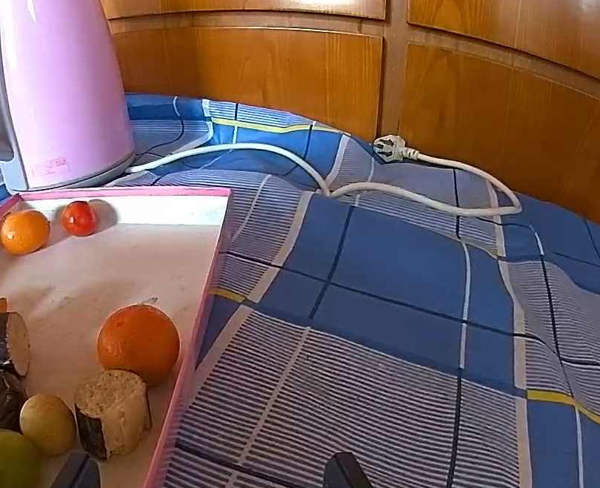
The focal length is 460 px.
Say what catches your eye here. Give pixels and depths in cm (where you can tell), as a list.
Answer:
- pink-rimmed tray [198,310]
- green tomato [2,467]: 12.5 cm
- small red tomato [80,217]: 31.2 cm
- pink electric kettle [50,80]: 34.1 cm
- small yellow fruit [47,425]: 15.1 cm

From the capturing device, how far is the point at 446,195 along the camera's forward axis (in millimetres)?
427

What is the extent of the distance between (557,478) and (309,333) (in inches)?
6.42

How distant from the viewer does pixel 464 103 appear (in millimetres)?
481

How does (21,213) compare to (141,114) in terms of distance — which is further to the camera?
(141,114)

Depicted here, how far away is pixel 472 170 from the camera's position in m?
0.463

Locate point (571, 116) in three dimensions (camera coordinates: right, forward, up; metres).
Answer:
(0.318, 0.447, 0.160)

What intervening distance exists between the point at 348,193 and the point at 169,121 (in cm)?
28.0

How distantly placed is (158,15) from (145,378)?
491 mm

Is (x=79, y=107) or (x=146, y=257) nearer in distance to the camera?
(x=146, y=257)

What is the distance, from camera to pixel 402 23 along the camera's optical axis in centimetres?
46.1

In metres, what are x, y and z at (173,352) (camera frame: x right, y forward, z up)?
(-0.058, 0.199, -0.050)

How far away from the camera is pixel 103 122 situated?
1.293ft

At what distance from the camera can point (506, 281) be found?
1.088ft

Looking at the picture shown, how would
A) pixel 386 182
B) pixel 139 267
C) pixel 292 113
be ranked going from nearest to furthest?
pixel 139 267
pixel 386 182
pixel 292 113

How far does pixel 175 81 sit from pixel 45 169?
23.7cm

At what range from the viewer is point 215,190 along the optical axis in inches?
13.03

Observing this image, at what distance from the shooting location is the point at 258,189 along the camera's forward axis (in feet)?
1.239
